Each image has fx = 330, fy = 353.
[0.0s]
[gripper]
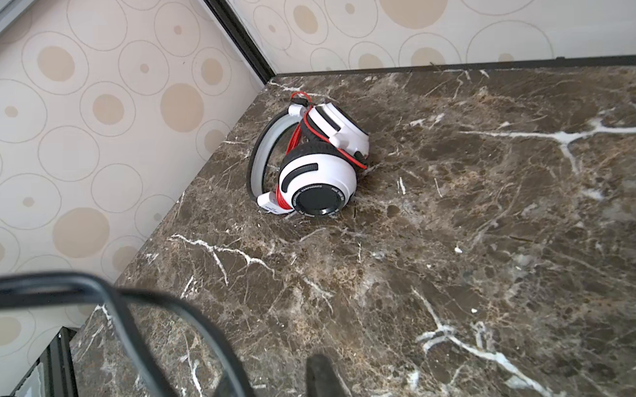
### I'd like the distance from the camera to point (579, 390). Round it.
0.25 m

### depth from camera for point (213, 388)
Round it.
0.39 m

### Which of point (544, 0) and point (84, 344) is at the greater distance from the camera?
point (84, 344)

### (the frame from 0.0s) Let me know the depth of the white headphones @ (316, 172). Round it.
0.38 m

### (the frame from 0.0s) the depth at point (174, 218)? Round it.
0.66 m

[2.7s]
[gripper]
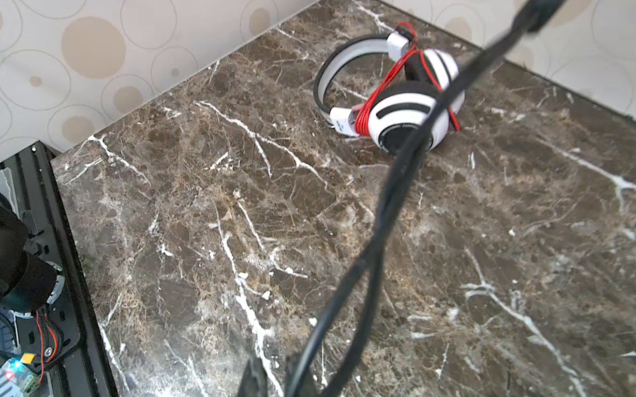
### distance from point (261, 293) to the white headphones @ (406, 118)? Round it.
0.26 m

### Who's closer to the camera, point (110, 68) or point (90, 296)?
point (90, 296)

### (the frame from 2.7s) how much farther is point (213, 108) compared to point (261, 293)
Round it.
0.18 m

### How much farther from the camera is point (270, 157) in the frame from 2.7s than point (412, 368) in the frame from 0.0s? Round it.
0.19 m

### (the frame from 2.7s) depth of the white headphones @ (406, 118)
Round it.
0.41 m

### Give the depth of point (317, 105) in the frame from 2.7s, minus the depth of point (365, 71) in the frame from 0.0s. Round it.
-0.10 m

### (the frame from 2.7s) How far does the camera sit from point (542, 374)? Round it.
0.34 m

